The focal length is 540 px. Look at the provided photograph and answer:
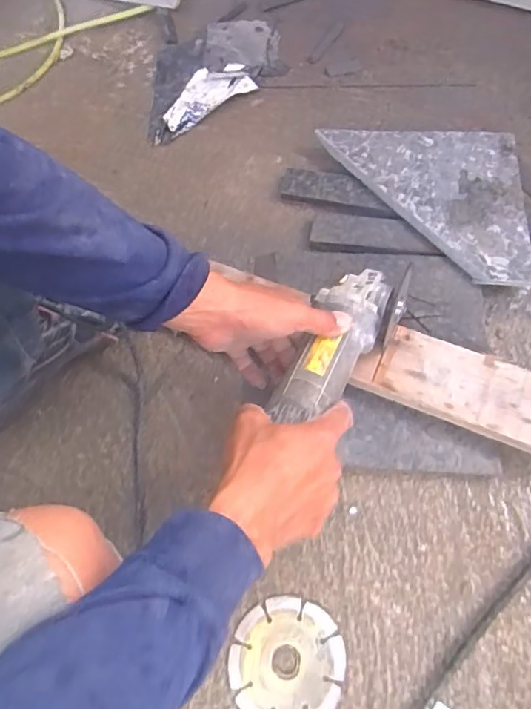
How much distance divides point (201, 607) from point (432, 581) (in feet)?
1.022

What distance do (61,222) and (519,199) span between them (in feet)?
1.848

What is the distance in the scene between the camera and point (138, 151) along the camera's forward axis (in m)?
0.785

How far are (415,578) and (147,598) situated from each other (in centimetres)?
32.7

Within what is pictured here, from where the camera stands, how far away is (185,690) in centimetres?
32.8

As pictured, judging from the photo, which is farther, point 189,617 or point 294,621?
point 294,621

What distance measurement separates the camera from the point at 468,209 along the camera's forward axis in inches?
26.21

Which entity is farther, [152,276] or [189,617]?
[152,276]

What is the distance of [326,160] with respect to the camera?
29.50 inches

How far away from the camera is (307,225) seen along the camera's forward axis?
71.3cm

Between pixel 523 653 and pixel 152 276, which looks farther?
pixel 523 653

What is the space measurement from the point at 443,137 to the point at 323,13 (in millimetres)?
349

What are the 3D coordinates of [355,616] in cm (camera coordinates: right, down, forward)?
(8.8, 24.9, 55.6)

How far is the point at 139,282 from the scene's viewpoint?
0.404 meters

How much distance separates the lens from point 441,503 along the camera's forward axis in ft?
1.925

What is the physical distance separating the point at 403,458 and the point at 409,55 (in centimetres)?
63.5

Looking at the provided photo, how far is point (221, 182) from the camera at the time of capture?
75.8 cm

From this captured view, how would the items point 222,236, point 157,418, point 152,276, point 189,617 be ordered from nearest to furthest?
point 189,617
point 152,276
point 157,418
point 222,236

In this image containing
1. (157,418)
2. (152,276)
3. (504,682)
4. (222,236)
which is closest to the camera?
(152,276)

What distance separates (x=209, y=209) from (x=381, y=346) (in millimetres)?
313

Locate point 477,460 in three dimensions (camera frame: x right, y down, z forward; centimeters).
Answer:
(22.3, 10.8, 57.7)

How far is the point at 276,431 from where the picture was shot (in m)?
0.439

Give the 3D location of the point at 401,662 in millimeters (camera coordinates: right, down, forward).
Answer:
(128, 283, 540)
